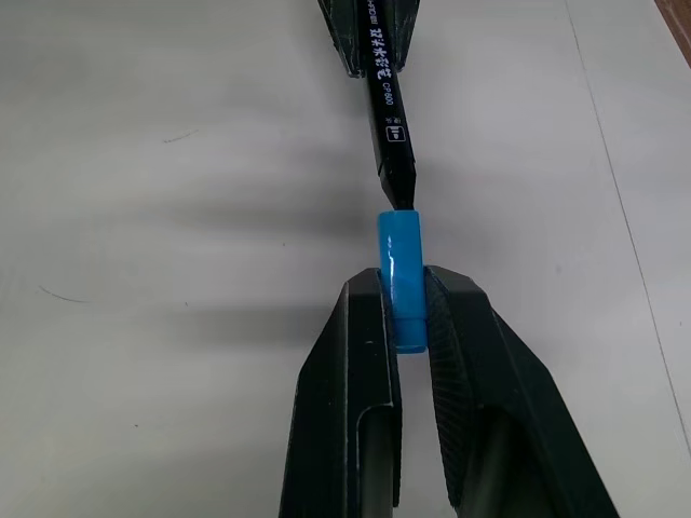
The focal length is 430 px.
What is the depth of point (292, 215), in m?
0.174
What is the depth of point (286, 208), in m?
0.174
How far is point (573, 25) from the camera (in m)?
0.310
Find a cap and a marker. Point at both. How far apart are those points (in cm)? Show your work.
Cap: at (397, 276), depth ~ 9.6 cm
Marker: at (381, 98), depth ~ 13.6 cm
Offset in the image plane ~ 5.6 cm
Depth offset = 13.6 - 9.6 = 4.0 cm
Total distance = sqrt(offset in the image plane**2 + depth offset**2) = sqrt(5.6**2 + 4.0**2) = 6.9 cm
